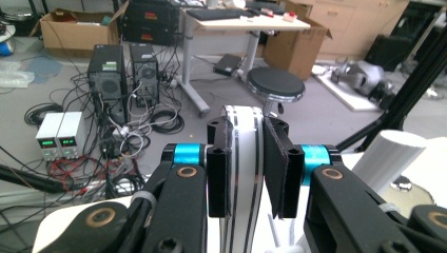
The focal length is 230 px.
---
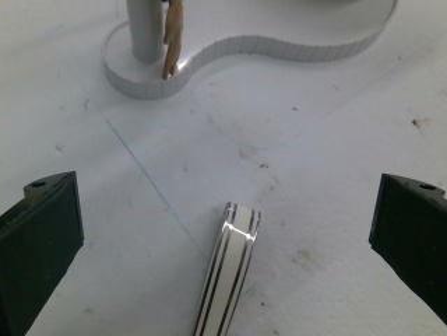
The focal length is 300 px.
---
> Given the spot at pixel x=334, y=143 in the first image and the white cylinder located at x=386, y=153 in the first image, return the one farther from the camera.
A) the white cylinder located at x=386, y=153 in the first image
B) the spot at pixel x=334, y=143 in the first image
B
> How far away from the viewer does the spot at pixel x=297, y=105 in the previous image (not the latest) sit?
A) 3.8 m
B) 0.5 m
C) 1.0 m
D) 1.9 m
D
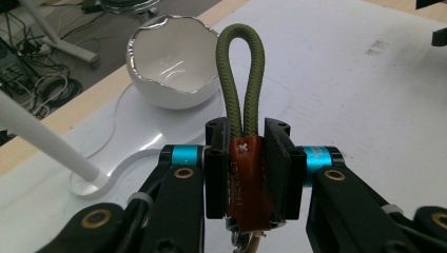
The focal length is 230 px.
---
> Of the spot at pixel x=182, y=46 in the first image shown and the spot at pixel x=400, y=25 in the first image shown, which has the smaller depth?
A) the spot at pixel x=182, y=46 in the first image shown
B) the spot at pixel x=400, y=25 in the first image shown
A
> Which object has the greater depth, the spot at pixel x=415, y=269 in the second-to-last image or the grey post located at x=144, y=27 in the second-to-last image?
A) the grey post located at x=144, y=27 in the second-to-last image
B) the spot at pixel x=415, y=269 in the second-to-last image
A
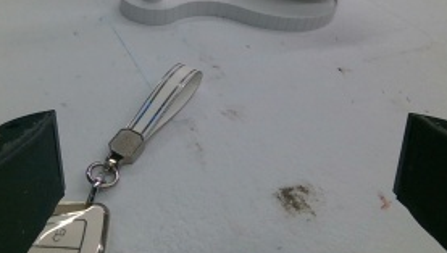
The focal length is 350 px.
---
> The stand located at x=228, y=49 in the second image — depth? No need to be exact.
0.2 m
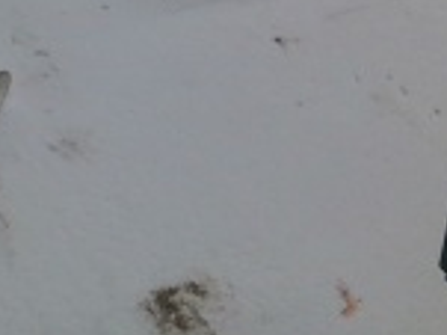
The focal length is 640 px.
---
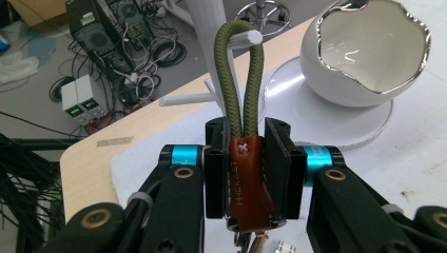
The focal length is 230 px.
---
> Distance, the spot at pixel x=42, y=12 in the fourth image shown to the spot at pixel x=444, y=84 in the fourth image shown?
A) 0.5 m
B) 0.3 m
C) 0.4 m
C
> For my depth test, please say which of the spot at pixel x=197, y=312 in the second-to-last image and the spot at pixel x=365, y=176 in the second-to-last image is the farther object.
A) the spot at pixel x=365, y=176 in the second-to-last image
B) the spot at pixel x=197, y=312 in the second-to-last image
A
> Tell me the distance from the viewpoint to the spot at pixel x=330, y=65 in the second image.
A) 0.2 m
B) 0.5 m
A
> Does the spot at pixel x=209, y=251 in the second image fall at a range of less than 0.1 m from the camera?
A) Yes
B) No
B
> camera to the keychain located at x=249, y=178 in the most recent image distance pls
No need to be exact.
0.1 m
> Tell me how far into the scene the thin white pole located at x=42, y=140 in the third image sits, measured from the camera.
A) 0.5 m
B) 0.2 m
B
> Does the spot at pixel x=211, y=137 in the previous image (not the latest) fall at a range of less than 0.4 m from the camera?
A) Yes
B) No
A
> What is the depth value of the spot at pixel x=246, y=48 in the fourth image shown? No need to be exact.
0.3 m
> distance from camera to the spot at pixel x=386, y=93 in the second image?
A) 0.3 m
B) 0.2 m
B
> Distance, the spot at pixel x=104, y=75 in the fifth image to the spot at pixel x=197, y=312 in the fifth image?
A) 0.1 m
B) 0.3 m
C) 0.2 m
A
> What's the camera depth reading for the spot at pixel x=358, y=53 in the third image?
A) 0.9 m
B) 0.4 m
B
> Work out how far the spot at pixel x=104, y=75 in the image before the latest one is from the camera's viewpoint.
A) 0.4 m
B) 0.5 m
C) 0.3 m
C
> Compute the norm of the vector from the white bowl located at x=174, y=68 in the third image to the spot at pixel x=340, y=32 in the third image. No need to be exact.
0.3 m
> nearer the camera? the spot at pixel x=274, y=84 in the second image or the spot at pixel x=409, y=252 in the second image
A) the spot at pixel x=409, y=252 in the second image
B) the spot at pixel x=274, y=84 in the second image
A
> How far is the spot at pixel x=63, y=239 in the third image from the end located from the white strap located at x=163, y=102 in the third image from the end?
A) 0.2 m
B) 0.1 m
B
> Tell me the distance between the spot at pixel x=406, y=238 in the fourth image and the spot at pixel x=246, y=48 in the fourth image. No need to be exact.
0.2 m
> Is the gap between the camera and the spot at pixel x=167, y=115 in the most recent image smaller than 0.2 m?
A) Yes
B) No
B
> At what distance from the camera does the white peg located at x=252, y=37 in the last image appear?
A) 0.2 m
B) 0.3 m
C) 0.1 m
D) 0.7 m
C
